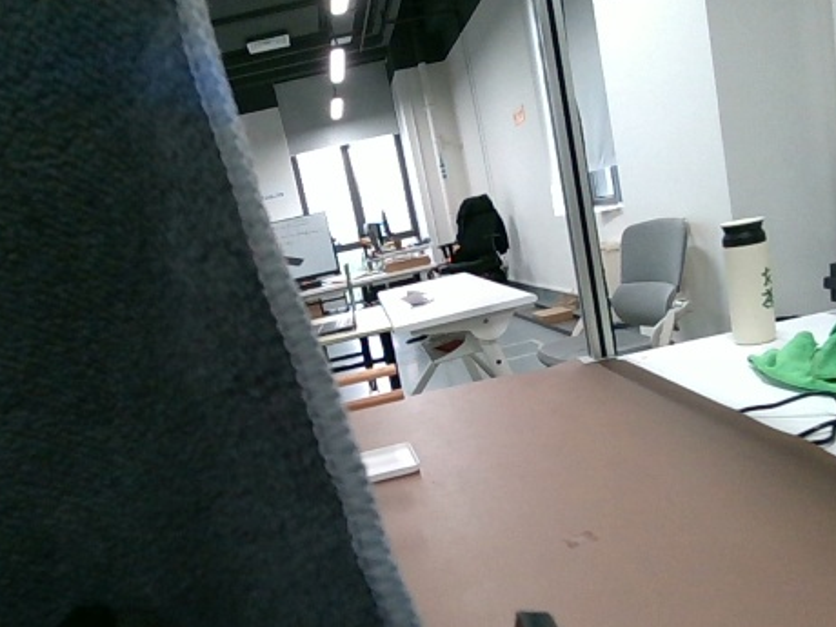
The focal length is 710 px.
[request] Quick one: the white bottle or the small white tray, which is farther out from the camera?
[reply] The white bottle.
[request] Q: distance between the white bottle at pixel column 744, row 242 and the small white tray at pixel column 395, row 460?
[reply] 69.2 cm.
